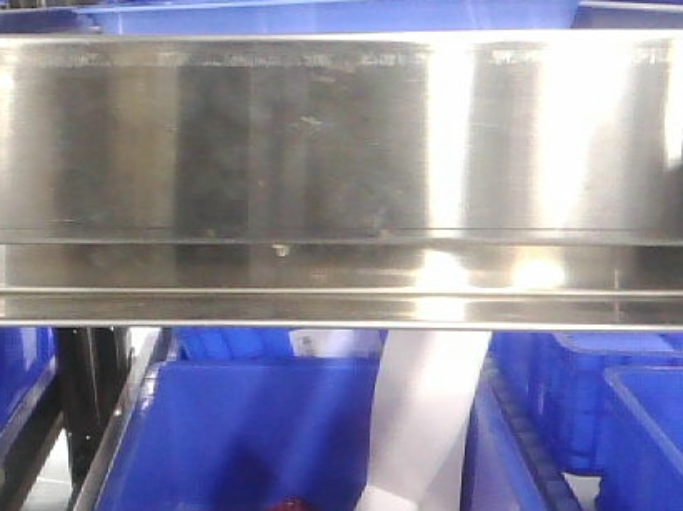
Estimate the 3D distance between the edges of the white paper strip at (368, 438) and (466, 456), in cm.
10.7
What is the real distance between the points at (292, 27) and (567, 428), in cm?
69.1
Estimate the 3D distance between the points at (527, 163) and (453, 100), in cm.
3.2
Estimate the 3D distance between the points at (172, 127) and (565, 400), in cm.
85.6
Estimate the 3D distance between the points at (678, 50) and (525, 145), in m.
0.054
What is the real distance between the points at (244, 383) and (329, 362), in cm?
10.0
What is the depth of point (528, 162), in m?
0.264
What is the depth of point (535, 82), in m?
0.258
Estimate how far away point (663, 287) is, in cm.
30.5
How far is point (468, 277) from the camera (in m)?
0.306
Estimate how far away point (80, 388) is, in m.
1.270
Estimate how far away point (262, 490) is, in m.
0.918
